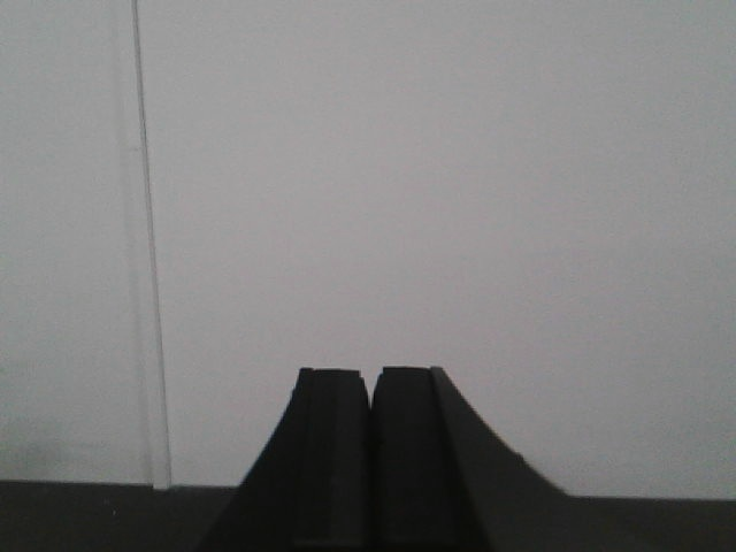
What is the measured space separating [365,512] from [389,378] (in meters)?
0.035

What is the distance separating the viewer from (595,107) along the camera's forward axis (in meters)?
0.819

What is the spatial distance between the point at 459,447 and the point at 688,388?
2.964 feet

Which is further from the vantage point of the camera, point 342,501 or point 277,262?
point 277,262

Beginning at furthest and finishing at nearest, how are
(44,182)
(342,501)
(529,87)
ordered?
(44,182) > (529,87) > (342,501)

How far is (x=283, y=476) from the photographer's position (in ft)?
0.258

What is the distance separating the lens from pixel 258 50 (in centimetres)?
85.2

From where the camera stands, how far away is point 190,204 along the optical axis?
2.907 feet

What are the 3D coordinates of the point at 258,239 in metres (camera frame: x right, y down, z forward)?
(-0.172, -0.030, 0.882)

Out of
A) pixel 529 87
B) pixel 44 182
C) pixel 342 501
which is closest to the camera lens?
pixel 342 501

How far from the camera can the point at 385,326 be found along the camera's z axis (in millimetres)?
877

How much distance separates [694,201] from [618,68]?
0.718 ft

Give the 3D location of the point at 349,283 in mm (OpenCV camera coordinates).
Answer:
(-31, 38, 876)

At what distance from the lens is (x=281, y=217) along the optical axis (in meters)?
0.876

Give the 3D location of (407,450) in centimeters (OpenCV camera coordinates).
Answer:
(0.6, 2.9, 8.6)

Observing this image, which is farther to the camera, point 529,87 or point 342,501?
point 529,87

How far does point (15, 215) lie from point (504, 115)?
0.776m

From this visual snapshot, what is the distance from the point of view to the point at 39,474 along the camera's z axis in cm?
96.3

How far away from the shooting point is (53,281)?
91.8cm

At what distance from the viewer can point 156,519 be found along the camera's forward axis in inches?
33.52

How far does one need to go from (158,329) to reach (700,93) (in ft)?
2.878

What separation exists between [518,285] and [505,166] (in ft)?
0.587
